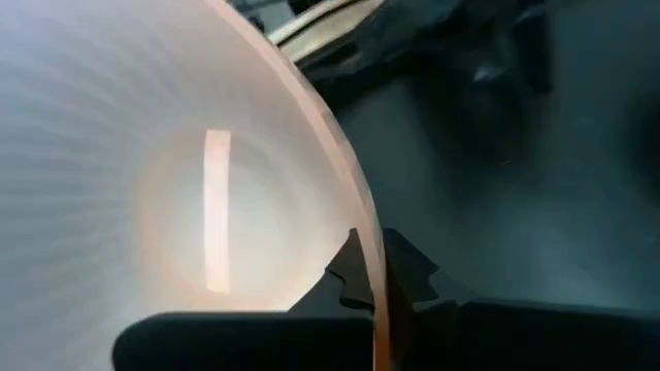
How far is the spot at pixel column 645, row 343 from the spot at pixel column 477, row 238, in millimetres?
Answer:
Straight line: 256 mm.
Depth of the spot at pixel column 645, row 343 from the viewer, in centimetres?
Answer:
Maybe 3.5 cm.
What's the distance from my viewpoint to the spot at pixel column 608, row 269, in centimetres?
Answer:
Looks like 23.0 cm.
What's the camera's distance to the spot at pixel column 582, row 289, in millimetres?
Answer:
Its depth is about 231 mm.
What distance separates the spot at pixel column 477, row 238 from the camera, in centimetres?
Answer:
Its depth is about 27.4 cm.
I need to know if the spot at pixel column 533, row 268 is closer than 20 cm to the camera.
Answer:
no
